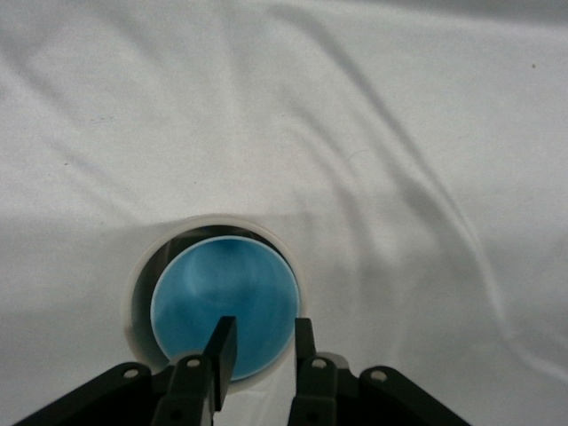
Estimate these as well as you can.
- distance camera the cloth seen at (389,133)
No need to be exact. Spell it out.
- two hundred eighty millimetres
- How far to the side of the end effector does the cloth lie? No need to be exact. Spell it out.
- right ninety-four millimetres
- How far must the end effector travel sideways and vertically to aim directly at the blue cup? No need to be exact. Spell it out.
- left thirty-two millimetres and up fourteen millimetres
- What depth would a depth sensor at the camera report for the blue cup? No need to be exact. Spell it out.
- two hundred forty-seven millimetres
